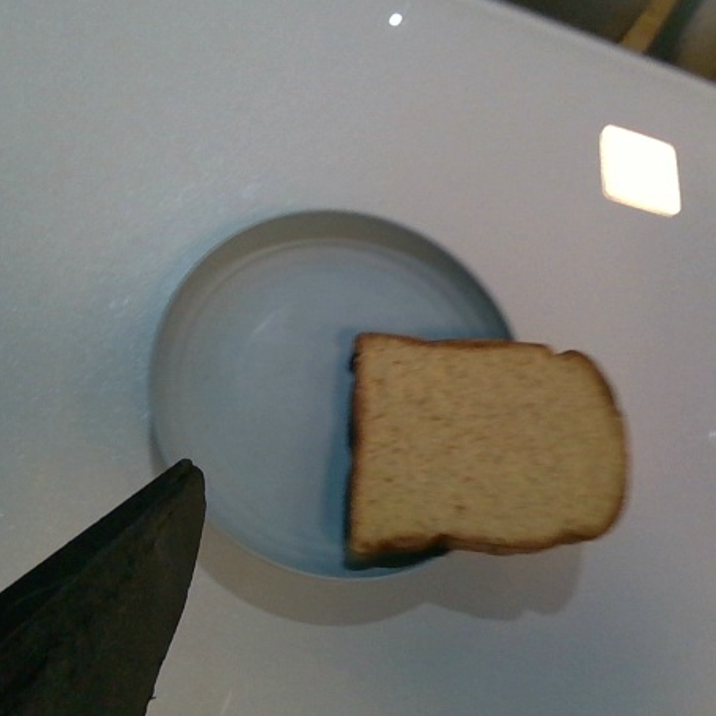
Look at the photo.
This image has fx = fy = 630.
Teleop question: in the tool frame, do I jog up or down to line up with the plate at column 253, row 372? down
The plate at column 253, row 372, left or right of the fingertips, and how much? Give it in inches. left by 3.3 in
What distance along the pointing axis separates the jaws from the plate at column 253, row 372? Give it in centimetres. 20.0 cm
